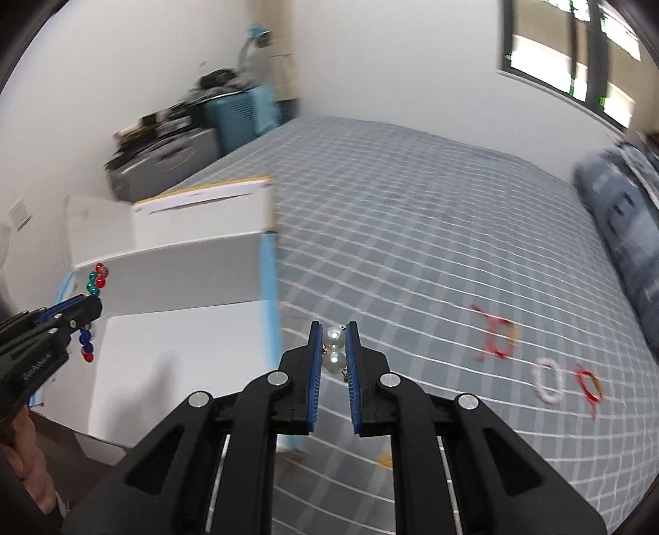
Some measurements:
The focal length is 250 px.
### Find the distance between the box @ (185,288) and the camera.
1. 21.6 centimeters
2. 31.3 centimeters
2

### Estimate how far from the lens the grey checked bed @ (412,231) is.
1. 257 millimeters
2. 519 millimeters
2

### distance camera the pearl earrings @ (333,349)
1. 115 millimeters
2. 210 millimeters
1

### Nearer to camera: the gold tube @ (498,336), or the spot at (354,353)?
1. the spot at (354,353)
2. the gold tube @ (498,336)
1

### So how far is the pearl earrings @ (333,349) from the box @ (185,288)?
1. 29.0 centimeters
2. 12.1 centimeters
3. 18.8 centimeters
1

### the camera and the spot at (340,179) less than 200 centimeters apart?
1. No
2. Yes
2

